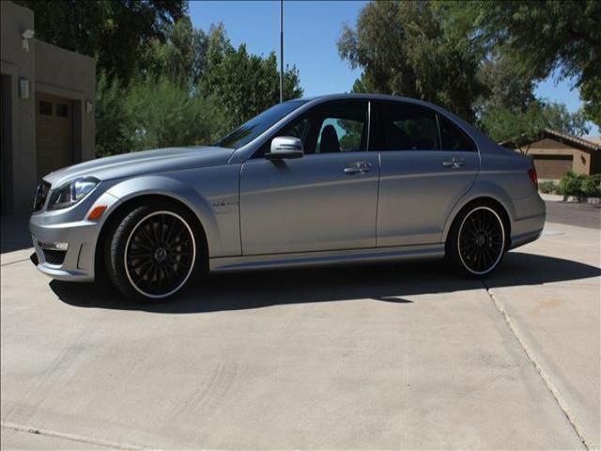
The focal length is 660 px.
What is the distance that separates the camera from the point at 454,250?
629 cm

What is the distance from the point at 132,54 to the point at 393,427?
2697cm

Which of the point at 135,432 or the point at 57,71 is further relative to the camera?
the point at 57,71

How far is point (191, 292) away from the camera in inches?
223

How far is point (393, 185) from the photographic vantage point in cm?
596

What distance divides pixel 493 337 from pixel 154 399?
245 cm

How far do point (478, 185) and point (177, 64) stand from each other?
144ft

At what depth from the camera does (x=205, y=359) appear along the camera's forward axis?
4121mm

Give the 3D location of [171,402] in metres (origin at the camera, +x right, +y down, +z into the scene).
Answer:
(-0.69, 0.94, 3.53)

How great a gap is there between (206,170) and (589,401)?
3.19m

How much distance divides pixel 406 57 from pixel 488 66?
77.0 feet

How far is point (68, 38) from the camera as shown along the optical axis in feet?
73.8

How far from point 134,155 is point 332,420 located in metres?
3.09

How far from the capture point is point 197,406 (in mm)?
3498

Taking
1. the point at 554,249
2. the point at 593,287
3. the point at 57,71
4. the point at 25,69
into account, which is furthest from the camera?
the point at 57,71

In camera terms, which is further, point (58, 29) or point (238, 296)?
point (58, 29)

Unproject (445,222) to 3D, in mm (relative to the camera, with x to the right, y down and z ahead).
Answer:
(1358, -31, 6203)

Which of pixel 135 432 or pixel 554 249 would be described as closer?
pixel 135 432

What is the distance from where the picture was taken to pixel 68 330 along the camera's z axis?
4484 millimetres

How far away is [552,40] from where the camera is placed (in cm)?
2078

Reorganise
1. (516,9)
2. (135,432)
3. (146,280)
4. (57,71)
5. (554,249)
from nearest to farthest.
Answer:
1. (135,432)
2. (146,280)
3. (554,249)
4. (57,71)
5. (516,9)

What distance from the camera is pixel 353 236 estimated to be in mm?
5820

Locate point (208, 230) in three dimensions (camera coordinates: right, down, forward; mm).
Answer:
(-735, 41, 5266)
